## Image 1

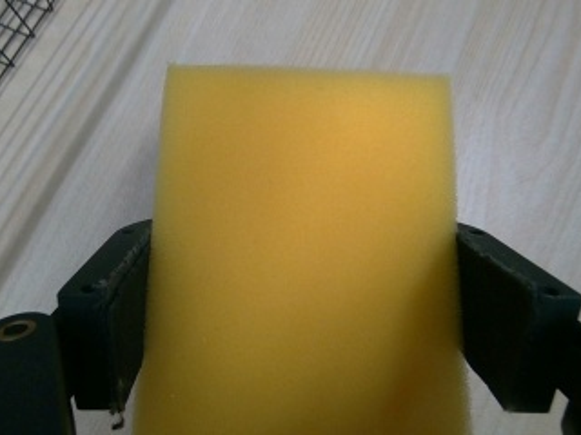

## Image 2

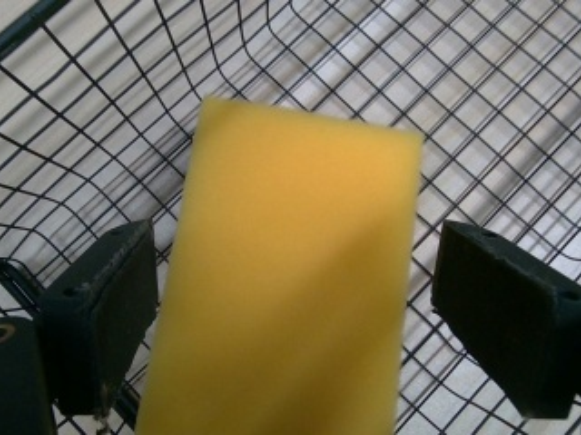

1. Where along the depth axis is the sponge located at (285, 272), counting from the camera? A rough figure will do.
11 centimetres
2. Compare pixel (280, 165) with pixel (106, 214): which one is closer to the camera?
pixel (280, 165)
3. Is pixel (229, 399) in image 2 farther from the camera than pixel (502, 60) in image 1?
no
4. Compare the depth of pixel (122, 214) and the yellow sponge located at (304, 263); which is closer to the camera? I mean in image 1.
the yellow sponge located at (304, 263)
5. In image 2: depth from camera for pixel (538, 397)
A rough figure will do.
7 centimetres
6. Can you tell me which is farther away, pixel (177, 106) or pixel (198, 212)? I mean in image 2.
pixel (177, 106)
